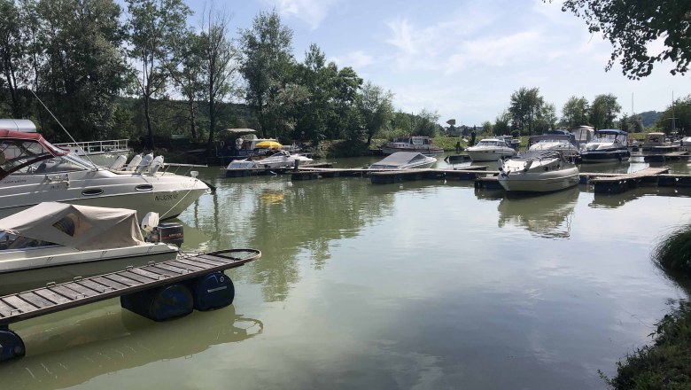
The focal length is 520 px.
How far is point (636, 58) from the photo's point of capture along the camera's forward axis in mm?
7055

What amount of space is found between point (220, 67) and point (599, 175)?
1375 inches

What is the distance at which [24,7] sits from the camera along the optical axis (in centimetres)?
3953

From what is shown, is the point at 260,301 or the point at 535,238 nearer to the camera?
the point at 260,301

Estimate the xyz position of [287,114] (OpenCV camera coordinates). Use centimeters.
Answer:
(-590, -816, 5294)

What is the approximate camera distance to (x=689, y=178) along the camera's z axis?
2345 centimetres

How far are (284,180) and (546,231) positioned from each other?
19.4 m

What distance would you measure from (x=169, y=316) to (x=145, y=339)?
2.09ft

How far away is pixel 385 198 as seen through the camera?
2205 centimetres

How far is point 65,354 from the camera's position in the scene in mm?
6840

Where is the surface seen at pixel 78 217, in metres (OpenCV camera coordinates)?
(-4.46, 0.38, 8.70)

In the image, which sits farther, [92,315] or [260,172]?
[260,172]

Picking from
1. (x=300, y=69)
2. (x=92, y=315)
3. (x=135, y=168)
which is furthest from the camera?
(x=300, y=69)

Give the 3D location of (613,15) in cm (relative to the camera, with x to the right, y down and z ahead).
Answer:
(365, -244, 709)

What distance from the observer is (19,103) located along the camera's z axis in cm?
4062

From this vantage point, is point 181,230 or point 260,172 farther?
point 260,172

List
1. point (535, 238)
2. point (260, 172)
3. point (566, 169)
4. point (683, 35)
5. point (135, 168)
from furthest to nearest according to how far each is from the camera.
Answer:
point (260, 172) → point (566, 169) → point (135, 168) → point (535, 238) → point (683, 35)

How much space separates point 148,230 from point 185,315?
2804mm

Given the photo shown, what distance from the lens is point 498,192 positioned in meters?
23.4

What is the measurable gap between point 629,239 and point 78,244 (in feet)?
40.4

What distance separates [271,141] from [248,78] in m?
12.2

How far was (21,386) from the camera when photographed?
19.8 feet

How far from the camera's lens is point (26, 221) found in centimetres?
834
